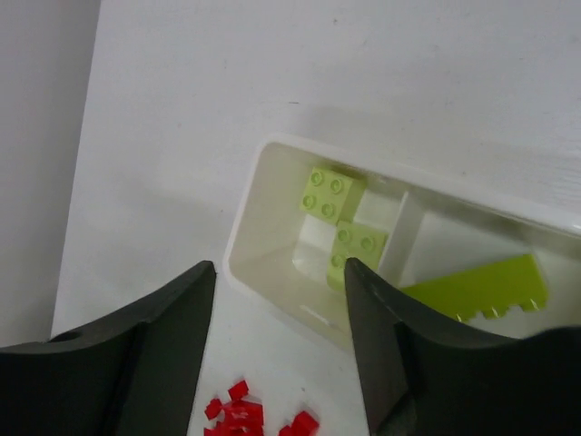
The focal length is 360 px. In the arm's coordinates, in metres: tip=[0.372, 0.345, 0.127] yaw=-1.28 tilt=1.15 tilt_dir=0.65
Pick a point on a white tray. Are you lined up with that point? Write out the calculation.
White tray: at (447, 226)
Where the gripper would land if lowered vertically: (382, 269)
Gap right in the image: about 0.043 m
Gap up in the image: about 0.023 m
Image right, in the arm's axes = (cos(yaw), sin(yaw)) = (cos(-1.28), sin(-1.28)) = (0.287, -0.958)
Image up, in the arm's axes = (-sin(yaw), cos(yaw)) = (0.958, 0.287)
Move = gap right * image right + gap up * image up = 0.043 * (0.287, -0.958) + 0.023 * (0.958, 0.287) = (0.034, -0.035) m
Goal = tip + move = (0.372, 0.345) + (0.034, -0.035) = (0.406, 0.310) m
Distance to move = sqrt(0.034^2 + (-0.035)^2) = 0.049 m
Lined up (within 0.02 m)? 0.049 >= 0.02, so no
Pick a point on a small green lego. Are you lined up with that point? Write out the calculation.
Small green lego: at (359, 241)
Where the gripper would land if lowered vertically: (382, 269)
Gap right in the image: about 0.000 m
Gap up in the image: about 0.016 m
Image right, in the arm's axes = (cos(yaw), sin(yaw)) = (cos(-1.28), sin(-1.28)) = (0.287, -0.958)
Image up, in the arm's axes = (-sin(yaw), cos(yaw)) = (0.958, 0.287)
Move = gap right * image right + gap up * image up = 0.000 * (0.287, -0.958) + 0.016 * (0.958, 0.287) = (0.015, 0.005) m
Goal = tip + move = (0.372, 0.345) + (0.015, 0.005) = (0.387, 0.350) m
Distance to move = sqrt(0.015^2 + 0.005^2) = 0.016 m
Lined up (within 0.02 m)? 0.016 < 0.02, so yes
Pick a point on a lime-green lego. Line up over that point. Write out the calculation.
Lime-green lego: at (331, 195)
Where the gripper would land if lowered vertically: (382, 269)
Gap right in the image: about -0.019 m
Gap up in the image: about 0.045 m
Image right, in the arm's axes = (cos(yaw), sin(yaw)) = (cos(-1.28), sin(-1.28)) = (0.287, -0.958)
Image up, in the arm's axes = (-sin(yaw), cos(yaw)) = (0.958, 0.287)
Move = gap right * image right + gap up * image up = -0.019 * (0.287, -0.958) + 0.045 * (0.958, 0.287) = (0.038, 0.031) m
Goal = tip + move = (0.372, 0.345) + (0.038, 0.031) = (0.410, 0.376) m
Distance to move = sqrt(0.038^2 + 0.031^2) = 0.049 m
Lined up to begin with (within 0.02 m)? 0.049 >= 0.02, so no
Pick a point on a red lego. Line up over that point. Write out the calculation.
Red lego: at (239, 391)
Where the gripper would land if lowered vertically: (382, 269)
Gap right in the image: about -0.127 m
Gap up in the image: about -0.096 m
Image right, in the arm's axes = (cos(yaw), sin(yaw)) = (cos(-1.28), sin(-1.28)) = (0.287, -0.958)
Image up, in the arm's axes = (-sin(yaw), cos(yaw)) = (0.958, 0.287)
Move = gap right * image right + gap up * image up = -0.127 * (0.287, -0.958) + (-0.096) * (0.958, 0.287) = (-0.128, 0.094) m
Goal = tip + move = (0.372, 0.345) + (-0.128, 0.094) = (0.244, 0.439) m
Distance to move = sqrt((-0.128)^2 + 0.094^2) = 0.159 m
Lined up to begin with (within 0.02 m)? 0.159 >= 0.02, so no
